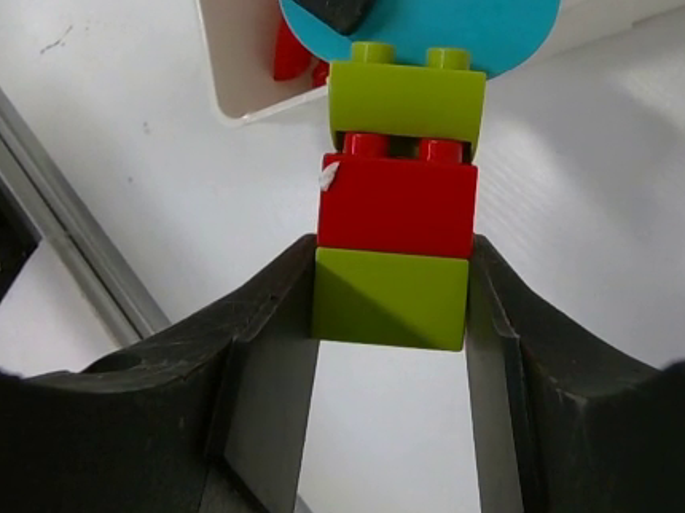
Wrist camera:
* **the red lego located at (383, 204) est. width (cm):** 2
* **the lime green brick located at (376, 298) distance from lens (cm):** 13
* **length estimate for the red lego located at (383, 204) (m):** 0.03
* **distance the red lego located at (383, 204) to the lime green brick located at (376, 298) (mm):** 19
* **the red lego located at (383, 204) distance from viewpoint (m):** 0.13
